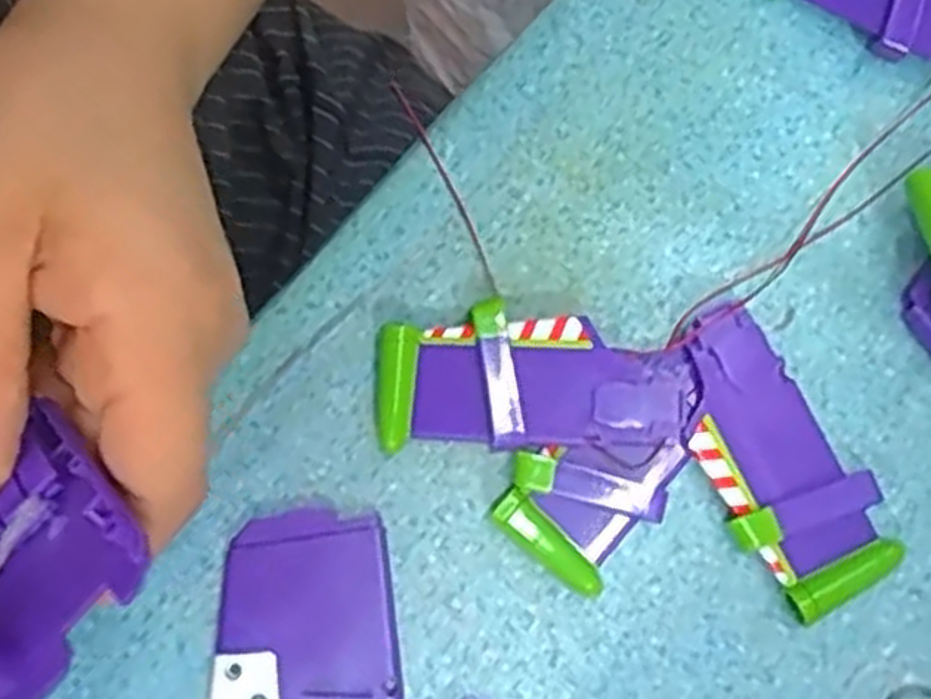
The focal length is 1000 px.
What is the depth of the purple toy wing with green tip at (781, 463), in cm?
29.7
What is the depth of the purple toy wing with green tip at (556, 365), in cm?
30.2
